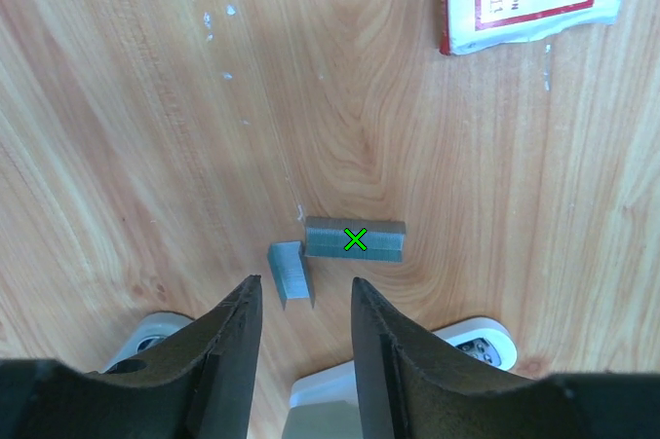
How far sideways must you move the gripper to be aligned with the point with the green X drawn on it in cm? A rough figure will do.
The lateral offset of the point with the green X drawn on it from the gripper fingertips is 2cm to the right.
